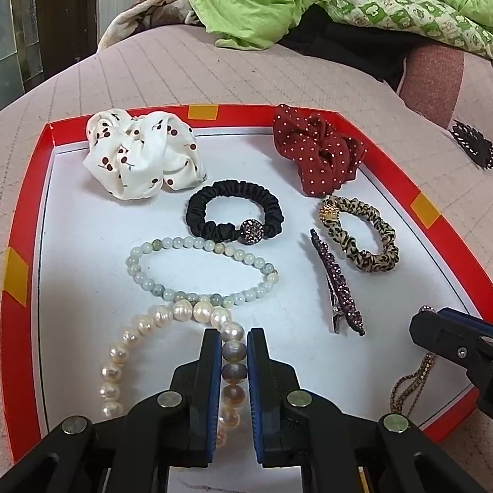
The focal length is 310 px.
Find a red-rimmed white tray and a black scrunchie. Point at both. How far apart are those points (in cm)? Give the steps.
Red-rimmed white tray: at (64, 302), depth ≈ 13.7 cm
Black scrunchie: at (252, 231), depth ≈ 16.6 cm
Offset across the image ≈ 10.0 cm
Depth offset = 16.6 - 13.7 = 2.9 cm
Straight-line distance = sqrt(offset across the image^2 + depth offset^2) = sqrt(10.0^2 + 2.9^2) = 10.4 cm
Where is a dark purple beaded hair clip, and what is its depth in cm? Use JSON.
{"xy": [345, 308], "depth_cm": 14.7}
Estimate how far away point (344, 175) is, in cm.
21.0
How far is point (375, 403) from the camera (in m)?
0.128
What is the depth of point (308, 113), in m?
0.255
